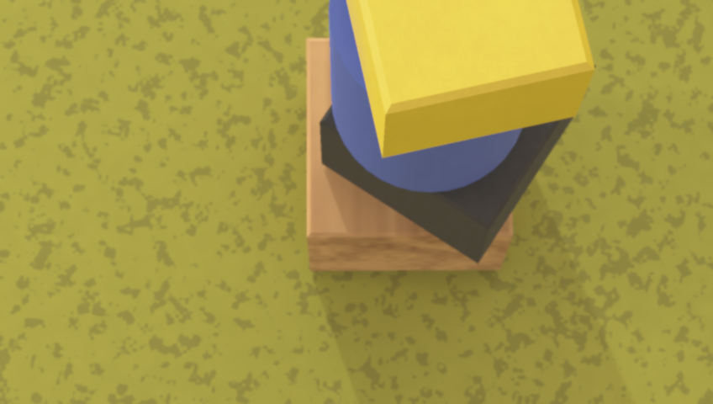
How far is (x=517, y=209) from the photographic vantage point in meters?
0.58

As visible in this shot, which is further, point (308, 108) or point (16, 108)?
point (16, 108)

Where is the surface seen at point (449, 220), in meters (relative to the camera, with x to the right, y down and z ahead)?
(0.020, 0.004, 0.503)

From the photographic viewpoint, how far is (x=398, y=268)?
57.3cm

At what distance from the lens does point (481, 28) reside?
0.39 meters

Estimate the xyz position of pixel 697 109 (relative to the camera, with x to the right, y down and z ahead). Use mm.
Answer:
(86, -23, 584)

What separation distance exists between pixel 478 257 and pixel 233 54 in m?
0.10

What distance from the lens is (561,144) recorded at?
58.2 cm

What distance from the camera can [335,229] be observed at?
530mm

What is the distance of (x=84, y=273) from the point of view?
575 millimetres

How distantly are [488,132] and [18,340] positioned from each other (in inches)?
7.57

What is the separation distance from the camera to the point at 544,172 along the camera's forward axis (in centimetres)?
58.1

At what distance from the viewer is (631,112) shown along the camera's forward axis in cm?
58.4

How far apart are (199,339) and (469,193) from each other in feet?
0.36

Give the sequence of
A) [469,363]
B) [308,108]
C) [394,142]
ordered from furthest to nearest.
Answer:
1. [469,363]
2. [308,108]
3. [394,142]

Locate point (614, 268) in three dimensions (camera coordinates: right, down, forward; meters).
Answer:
(0.064, 0.017, 0.576)

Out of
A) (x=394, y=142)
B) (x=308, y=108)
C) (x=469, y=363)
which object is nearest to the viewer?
(x=394, y=142)

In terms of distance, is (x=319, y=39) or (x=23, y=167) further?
(x=23, y=167)

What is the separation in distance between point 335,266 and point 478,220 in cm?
8.8

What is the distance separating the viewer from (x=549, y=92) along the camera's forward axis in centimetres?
39.9

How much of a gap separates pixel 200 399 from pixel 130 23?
9.8 centimetres

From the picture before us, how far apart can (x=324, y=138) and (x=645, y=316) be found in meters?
0.11
